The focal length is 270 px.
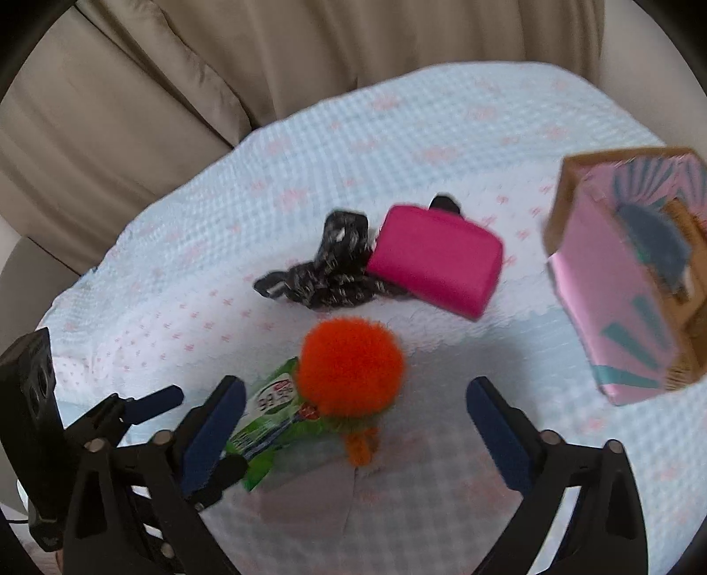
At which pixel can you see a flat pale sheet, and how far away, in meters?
(384, 487), 0.160 meters

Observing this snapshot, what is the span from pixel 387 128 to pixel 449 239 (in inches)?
10.48

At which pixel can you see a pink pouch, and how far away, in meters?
(435, 270), 0.181 meters

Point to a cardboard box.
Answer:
[619,301]

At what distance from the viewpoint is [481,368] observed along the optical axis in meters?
0.177

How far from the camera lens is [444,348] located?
0.193 metres

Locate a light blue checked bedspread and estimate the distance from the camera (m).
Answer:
(464, 123), 0.298 m

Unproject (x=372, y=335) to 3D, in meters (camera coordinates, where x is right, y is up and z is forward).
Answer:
(0.011, -0.020, 0.162)

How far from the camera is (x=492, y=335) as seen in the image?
0.603 feet

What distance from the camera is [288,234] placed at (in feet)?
0.987

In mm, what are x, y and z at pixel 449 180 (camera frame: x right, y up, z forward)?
(105, 134, 261)

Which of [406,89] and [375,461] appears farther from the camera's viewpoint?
[406,89]

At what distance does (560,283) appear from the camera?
0.172m

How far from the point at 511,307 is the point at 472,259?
5.6 centimetres

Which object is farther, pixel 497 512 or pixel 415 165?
pixel 415 165

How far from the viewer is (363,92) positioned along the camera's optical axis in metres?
0.360

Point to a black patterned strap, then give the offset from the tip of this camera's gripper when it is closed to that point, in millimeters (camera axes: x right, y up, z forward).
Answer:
(327, 274), offset (-22, 59, 86)

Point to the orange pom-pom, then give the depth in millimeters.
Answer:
(351,366), 152 millimeters

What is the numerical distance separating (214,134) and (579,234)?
2.277 ft

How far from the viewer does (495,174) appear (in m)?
0.247

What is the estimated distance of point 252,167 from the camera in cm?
40.4

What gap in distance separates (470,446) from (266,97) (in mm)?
723

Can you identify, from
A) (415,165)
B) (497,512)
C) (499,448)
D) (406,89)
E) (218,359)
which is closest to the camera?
(499,448)
